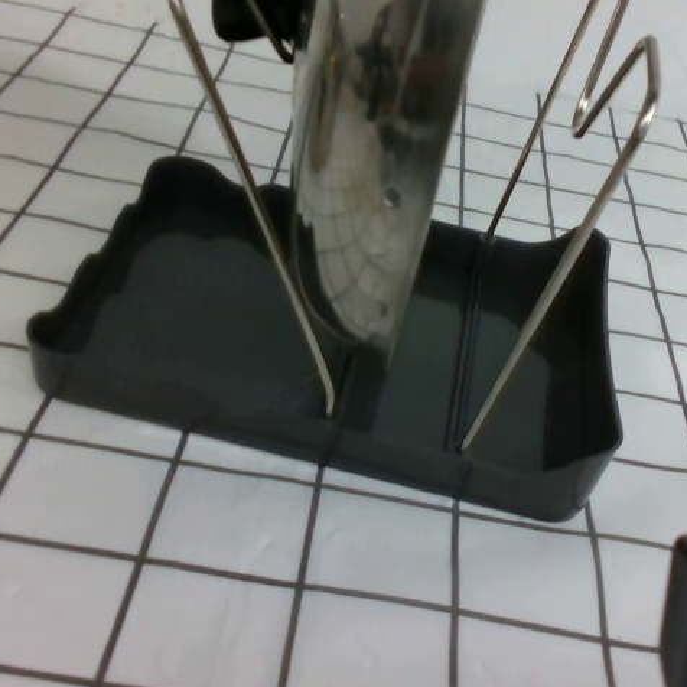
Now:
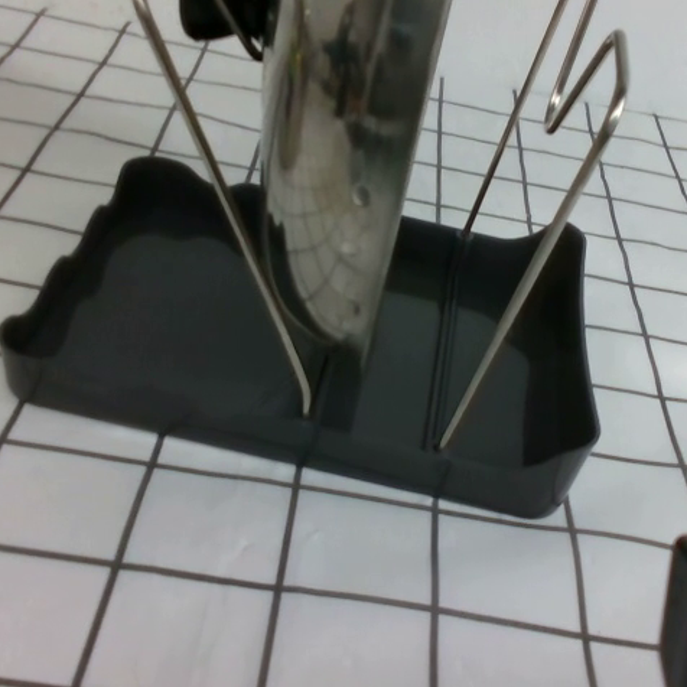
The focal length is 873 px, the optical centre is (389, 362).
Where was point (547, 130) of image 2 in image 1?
[574, 135]
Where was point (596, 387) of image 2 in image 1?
[619, 392]
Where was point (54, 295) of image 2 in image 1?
[81, 291]
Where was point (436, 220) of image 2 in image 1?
[459, 222]
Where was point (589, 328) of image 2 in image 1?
[612, 333]
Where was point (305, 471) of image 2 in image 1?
[327, 470]
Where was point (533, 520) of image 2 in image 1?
[553, 523]
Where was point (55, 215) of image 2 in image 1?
[82, 213]
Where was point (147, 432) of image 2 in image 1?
[172, 429]
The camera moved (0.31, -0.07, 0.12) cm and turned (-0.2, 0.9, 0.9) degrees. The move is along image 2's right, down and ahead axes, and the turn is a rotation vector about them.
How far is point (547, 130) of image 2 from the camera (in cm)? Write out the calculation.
Match in image 1: (574, 135)
Lens distortion: small
Without the rotation = (574, 135) rotated by (0.2, -0.9, -0.9) degrees = (556, 130)
Shift in x = 556 − 547 = 9 px, too small to triangulate
Depth by eye ≈ 54.2 cm
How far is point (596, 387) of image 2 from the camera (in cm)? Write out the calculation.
Match in image 1: (619, 392)
Lens distortion: small
Without the rotation = (619, 392) rotated by (0.2, -0.9, -0.9) degrees = (605, 385)
Shift in x = 605 − 596 = 9 px, too small to triangulate
Depth by eye ≈ 38.4 cm
